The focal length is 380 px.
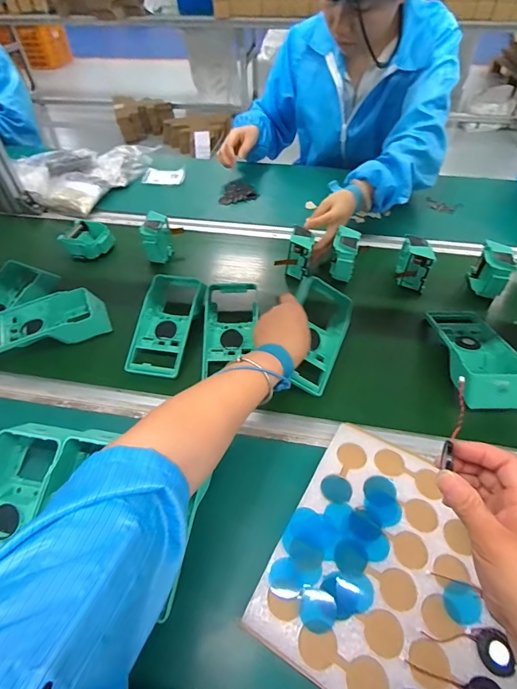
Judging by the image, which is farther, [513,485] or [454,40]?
[454,40]

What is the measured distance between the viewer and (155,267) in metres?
0.76

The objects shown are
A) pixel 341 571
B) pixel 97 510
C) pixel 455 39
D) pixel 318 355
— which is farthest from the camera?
pixel 455 39

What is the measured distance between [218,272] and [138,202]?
323 millimetres

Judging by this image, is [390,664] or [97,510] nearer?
[97,510]

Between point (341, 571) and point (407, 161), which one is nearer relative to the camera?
point (341, 571)

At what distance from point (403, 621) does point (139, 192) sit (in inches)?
37.68

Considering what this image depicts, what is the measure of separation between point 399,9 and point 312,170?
365 mm

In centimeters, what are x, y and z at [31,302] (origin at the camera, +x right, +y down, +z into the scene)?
(-36.8, -6.8, 62.1)

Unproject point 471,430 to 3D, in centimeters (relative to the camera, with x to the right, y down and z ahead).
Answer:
(26.2, 10.6, 47.0)

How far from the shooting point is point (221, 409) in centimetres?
35.6

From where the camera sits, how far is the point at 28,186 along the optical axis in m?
0.86

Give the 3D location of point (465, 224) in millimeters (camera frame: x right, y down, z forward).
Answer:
(438, -255, 811)

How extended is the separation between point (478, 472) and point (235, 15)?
2.81 m

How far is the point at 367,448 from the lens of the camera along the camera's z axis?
46.4 cm

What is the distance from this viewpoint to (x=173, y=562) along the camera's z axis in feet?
1.02

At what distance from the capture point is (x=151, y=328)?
23.80 inches

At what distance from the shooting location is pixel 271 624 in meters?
0.36

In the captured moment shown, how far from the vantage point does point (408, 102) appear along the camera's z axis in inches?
31.50

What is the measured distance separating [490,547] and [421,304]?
0.47 m

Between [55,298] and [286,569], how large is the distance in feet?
1.71

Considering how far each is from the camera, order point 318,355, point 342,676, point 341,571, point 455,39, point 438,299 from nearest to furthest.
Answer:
1. point 342,676
2. point 341,571
3. point 318,355
4. point 438,299
5. point 455,39

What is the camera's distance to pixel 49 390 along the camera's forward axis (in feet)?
1.83
